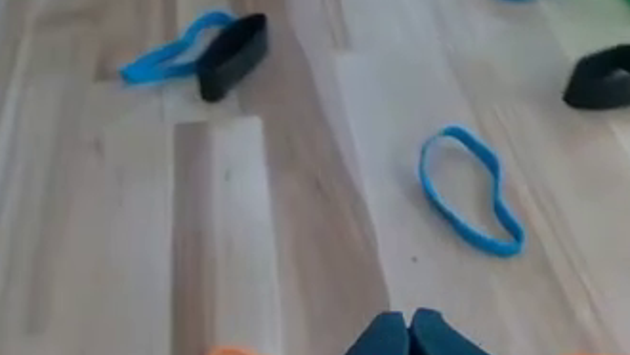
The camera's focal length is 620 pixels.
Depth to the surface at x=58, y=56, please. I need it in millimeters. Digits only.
364
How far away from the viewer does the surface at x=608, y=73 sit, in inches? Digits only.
12.8
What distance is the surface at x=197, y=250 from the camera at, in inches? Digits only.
10.5
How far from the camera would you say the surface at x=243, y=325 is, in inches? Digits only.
9.5
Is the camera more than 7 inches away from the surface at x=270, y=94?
Yes
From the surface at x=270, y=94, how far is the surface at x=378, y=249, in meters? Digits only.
0.115
